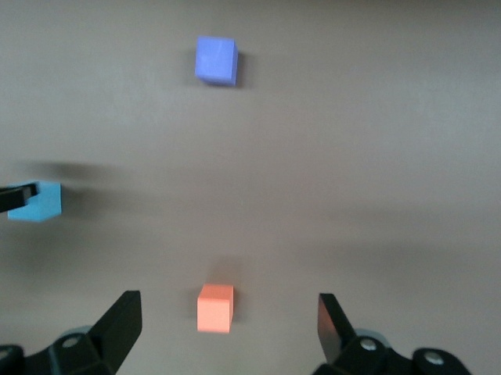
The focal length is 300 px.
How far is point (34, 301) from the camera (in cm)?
64.1
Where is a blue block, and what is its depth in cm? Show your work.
Pixel: (216, 62)
Endpoints: (215, 83), (218, 38)
Size in the image = sqrt((218 - 215)**2 + (83 - 38)**2) = 45 px
Actual size ~ 7.1 cm
Depth = focal length * actual size / size in the image = 300 * 7.1 / 45 = 47.3 cm
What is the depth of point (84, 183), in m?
0.589
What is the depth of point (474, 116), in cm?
53.3
